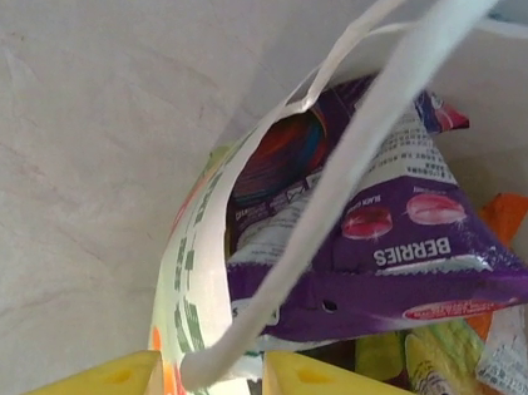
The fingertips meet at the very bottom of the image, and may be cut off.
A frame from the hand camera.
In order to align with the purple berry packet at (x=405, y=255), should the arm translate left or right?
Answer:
right
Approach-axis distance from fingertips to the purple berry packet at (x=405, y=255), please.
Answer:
0.068 m
